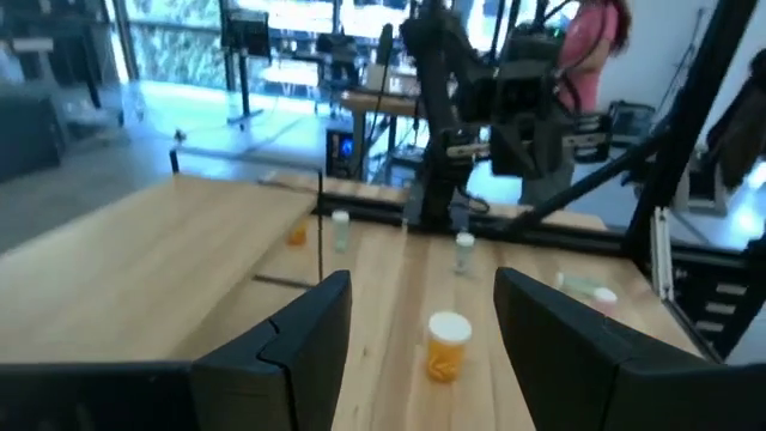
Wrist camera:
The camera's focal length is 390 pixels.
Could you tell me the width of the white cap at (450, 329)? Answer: Somewhere near 1.8 in.
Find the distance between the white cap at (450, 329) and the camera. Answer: 15.9 in, roughly.
